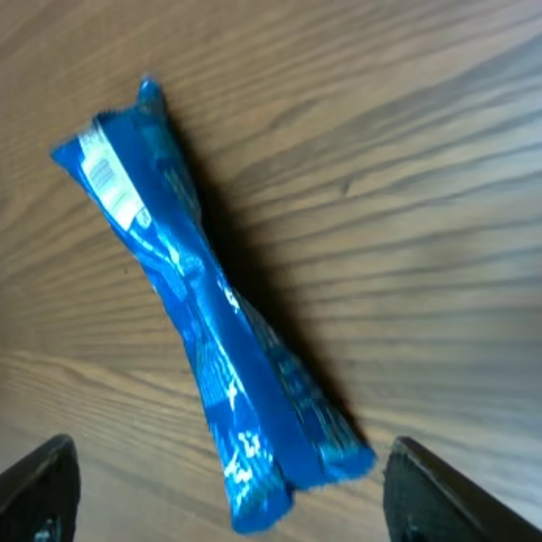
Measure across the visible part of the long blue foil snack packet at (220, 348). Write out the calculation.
Physical size ≈ 16.6 cm
Edge pixels: (90, 126), (302, 488)
Size in the image = √((302 − 90)² + (488 − 126)²) = 420 px
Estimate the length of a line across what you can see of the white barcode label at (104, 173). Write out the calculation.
Physical size ≈ 4.2 cm
Edge pixels: (83, 134), (131, 221)
Size in the image = √((131 − 83)² + (221 − 134)²) = 99 px
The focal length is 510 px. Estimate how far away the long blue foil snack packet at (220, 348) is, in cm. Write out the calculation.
Depth = focal length × physical size / size in the image = 510 × 16.6 / 420 = 20.2 cm
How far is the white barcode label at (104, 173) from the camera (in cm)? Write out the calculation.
Depth = focal length × physical size / size in the image = 510 × 4.2 / 99 = 21.6 cm
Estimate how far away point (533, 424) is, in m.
0.158
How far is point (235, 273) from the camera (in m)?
0.230
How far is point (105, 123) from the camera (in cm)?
20.7
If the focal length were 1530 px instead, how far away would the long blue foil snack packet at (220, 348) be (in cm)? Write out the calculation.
Depth = focal length × physical size / size in the image = 1530 × 16.6 / 420 = 60.5 cm
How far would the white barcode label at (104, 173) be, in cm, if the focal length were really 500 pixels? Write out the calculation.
Depth = focal length × physical size / size in the image = 500 × 4.2 / 99 = 21.2 cm
